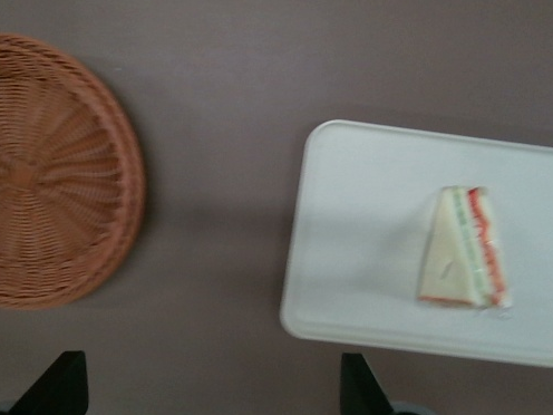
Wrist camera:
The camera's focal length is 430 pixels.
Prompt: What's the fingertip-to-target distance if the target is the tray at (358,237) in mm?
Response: About 384 millimeters.

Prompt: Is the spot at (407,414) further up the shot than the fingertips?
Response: No.

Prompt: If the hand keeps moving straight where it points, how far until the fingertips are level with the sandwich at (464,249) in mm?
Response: Around 288 millimeters to go.

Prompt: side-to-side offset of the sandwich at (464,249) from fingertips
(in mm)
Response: My estimate is 240 millimeters right.

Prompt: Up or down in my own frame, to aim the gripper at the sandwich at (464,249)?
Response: Shift down.

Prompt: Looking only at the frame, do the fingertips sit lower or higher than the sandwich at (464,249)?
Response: In the frame, the fingertips appear lower than the sandwich at (464,249).

